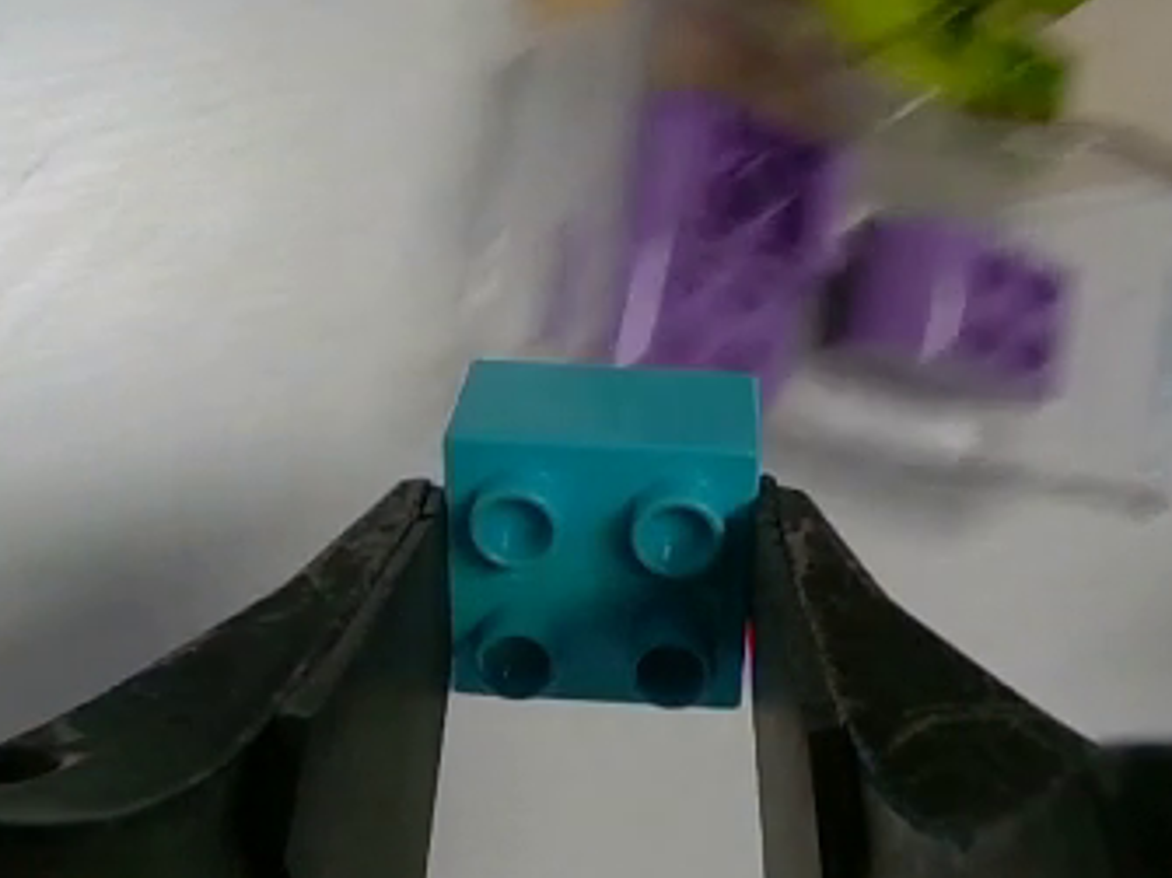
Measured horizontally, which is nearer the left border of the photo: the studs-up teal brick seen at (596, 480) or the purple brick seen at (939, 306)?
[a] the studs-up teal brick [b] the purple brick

[a] the studs-up teal brick

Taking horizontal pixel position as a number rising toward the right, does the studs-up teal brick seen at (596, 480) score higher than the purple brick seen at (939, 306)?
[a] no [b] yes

[a] no

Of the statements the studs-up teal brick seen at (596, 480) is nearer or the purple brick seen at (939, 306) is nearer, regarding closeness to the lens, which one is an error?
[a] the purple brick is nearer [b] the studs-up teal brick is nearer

[a] the purple brick is nearer

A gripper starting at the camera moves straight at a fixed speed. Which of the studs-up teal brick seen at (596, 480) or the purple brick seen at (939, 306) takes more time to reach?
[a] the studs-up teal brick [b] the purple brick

[b] the purple brick

